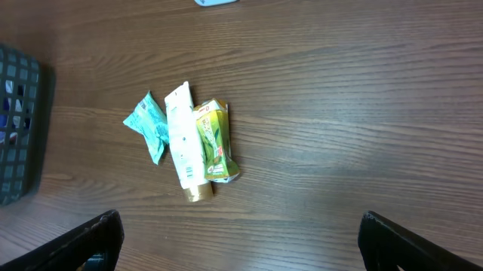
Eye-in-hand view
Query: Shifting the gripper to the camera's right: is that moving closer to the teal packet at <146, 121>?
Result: no
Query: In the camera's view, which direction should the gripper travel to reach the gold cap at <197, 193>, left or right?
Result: left
